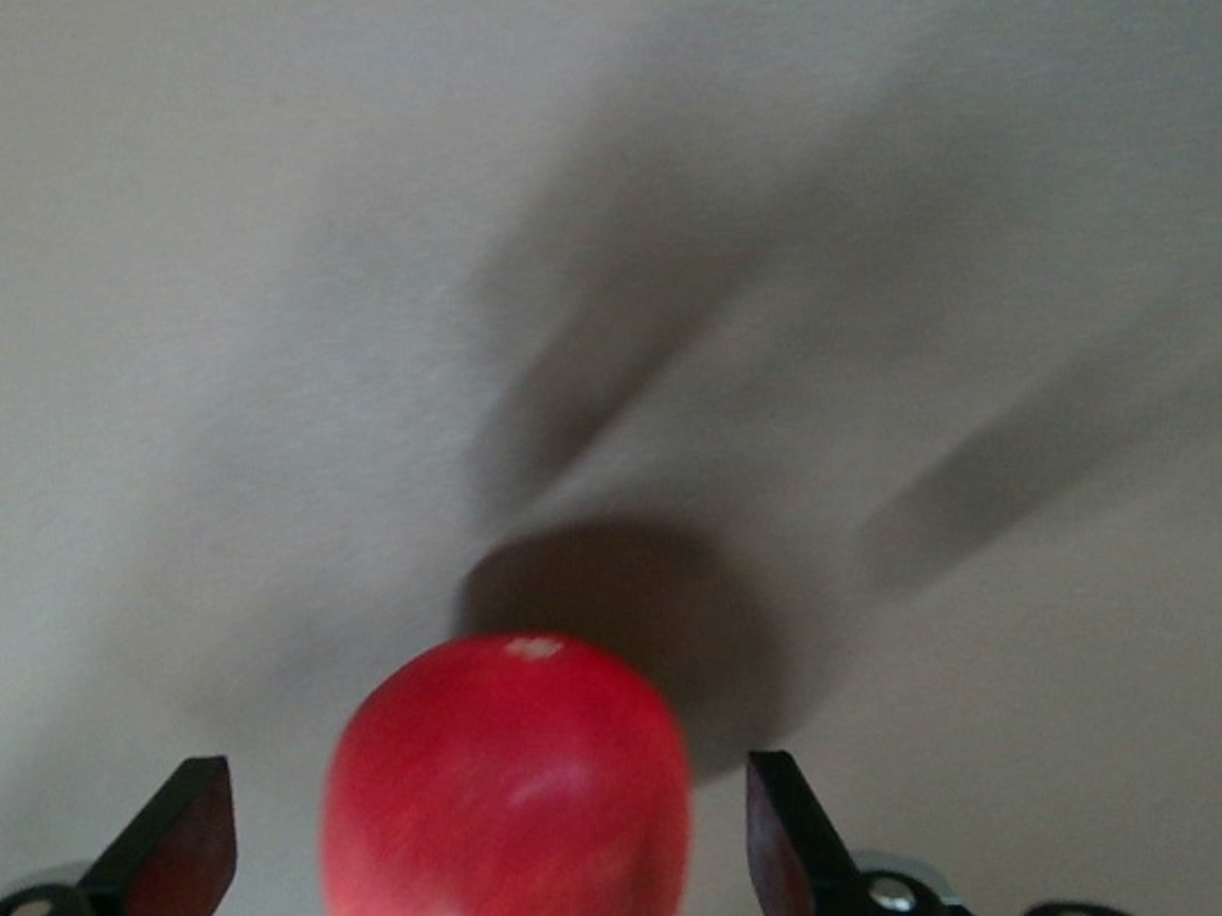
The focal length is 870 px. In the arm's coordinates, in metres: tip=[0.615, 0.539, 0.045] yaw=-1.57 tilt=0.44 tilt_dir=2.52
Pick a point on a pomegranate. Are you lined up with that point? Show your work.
Pomegranate: at (509, 811)
Spot straight below the gripper: (490, 768)
Error right in the picture ≈ 0.011 m
Error up in the picture ≈ 0.019 m (measured in the arm's xy plane; from this camera angle, the point appears below the landing spot)
Picture right, in the arm's axes = (cos(yaw), sin(yaw)) = (cos(-1.57), sin(-1.57)) = (0.001, -1.000)
Picture up, in the arm's axes = (-sin(yaw), cos(yaw)) = (1.000, 0.001)
Move = error right × picture right + error up × picture up = 0.011 × (0.001, -1.000) + 0.019 × (1.000, 0.001) = (0.019, -0.011) m
New position = tip + move = (0.615, 0.539) + (0.019, -0.011) = (0.634, 0.528) m
Distance to move = √(0.019² + (-0.011)²) = 0.022 m
Lined up (within 0.02 m)? 0.022 ≥ 0.02, so no
